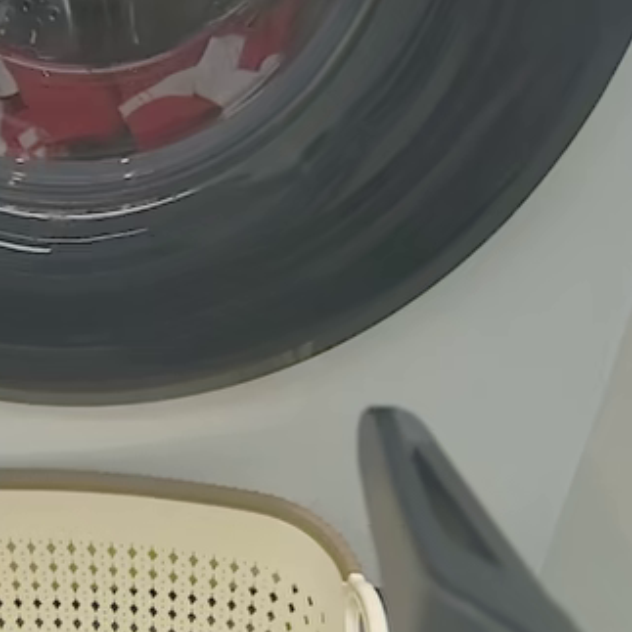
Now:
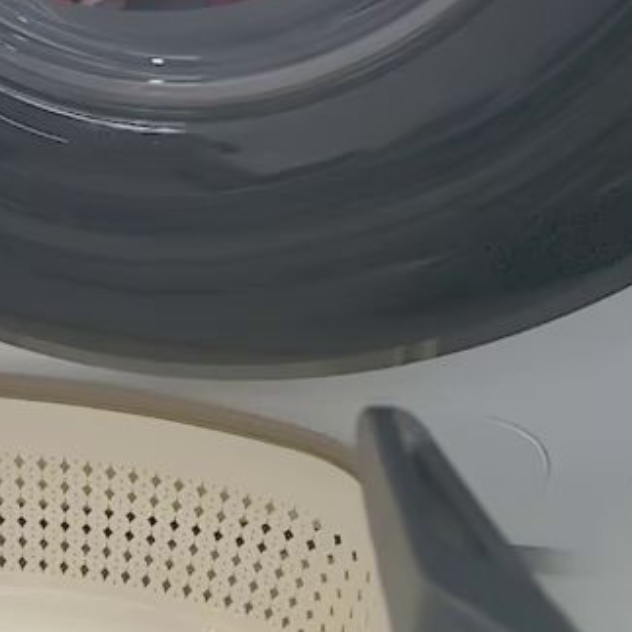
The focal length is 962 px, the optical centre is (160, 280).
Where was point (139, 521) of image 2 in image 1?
[122, 592]
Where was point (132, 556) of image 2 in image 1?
[119, 628]
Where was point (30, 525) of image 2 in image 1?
[26, 607]
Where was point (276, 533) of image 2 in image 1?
[243, 590]
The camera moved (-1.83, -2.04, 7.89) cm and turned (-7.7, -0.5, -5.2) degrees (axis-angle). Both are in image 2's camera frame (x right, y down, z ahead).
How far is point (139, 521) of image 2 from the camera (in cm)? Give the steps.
In image 1: (122, 592)
Lens distortion: small
With the camera's turn undone = (122, 592) rotated by (7.7, 0.5, 5.2) degrees = (110, 450)
Disparity in y = 450 - 521 = -71 px
Pixels from centre = 450 - 280 = 170 px
Depth = (focal length · move down - pixels from centre · move ahead) / disparity = (962 · (-2.04) - 170 · 7.89) / (-71) = (-1962.48 - 1341.3) / (-71) = -3303.78 / (-71) = 46.5 cm
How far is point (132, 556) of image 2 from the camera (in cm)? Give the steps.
In image 1: (119, 628)
Lens distortion: small
With the camera's turn undone = (119, 628) rotated by (7.7, 0.5, 5.2) degrees = (104, 483)
Disparity in y = 483 - 556 = -73 px
Pixels from centre = 483 - 280 = 203 px
Depth = (focal length · move down - pixels from centre · move ahead) / disparity = (962 · (-2.04) - 203 · 7.89) / (-73) = (-1962.48 - 1601.67) / (-73) = -3564.15 / (-73) = 48.8 cm
